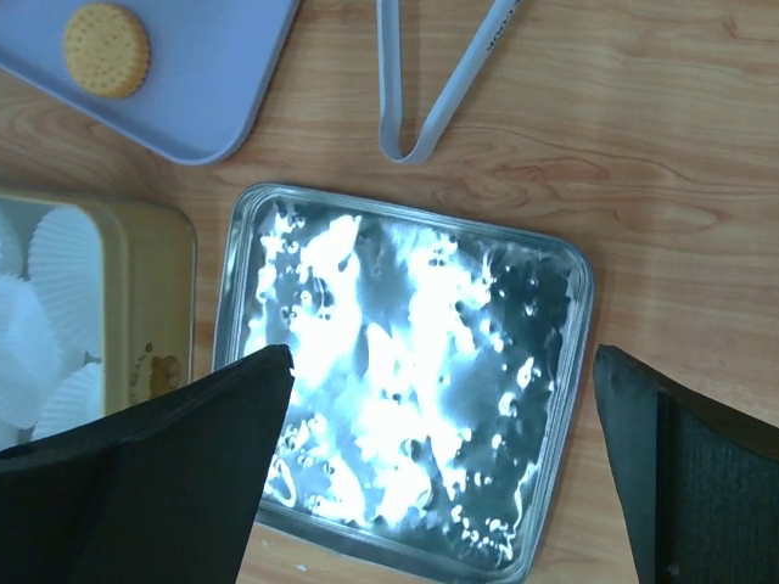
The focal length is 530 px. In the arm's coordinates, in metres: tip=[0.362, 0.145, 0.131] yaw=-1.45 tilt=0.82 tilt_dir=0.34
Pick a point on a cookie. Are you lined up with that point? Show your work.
Cookie: at (106, 48)
Where the gripper would land if lowered straight down: (498, 313)
Error right in the picture ≈ -0.206 m
Error up in the picture ≈ 0.135 m
Picture right, in the arm's axes = (cos(yaw), sin(yaw)) = (cos(-1.45), sin(-1.45)) = (0.121, -0.993)
Picture up, in the arm's axes = (-sin(yaw), cos(yaw)) = (0.993, 0.121)
Move = error right * picture right + error up * picture up = -0.206 * (0.121, -0.993) + 0.135 * (0.993, 0.121) = (0.109, 0.221) m
Target = tip + move = (0.362, 0.145) + (0.109, 0.221) = (0.471, 0.366) m
Distance to move = sqrt(0.109^2 + 0.221^2) = 0.246 m
Lined up (within 0.02 m)? 0.246 >= 0.02, so no
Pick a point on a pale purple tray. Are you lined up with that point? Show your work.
Pale purple tray: at (217, 39)
Where the gripper would land if lowered straight down: (498, 313)
Error right in the picture ≈ -0.146 m
Error up in the picture ≈ 0.138 m
Picture right, in the arm's axes = (cos(yaw), sin(yaw)) = (cos(-1.45), sin(-1.45)) = (0.121, -0.993)
Picture up, in the arm's axes = (-sin(yaw), cos(yaw)) = (0.993, 0.121)
Move = error right * picture right + error up * picture up = -0.146 * (0.121, -0.993) + 0.138 * (0.993, 0.121) = (0.119, 0.162) m
Target = tip + move = (0.362, 0.145) + (0.119, 0.162) = (0.481, 0.307) m
Distance to move = sqrt(0.119^2 + 0.162^2) = 0.201 m
Lined up (within 0.02 m)? 0.201 >= 0.02, so no
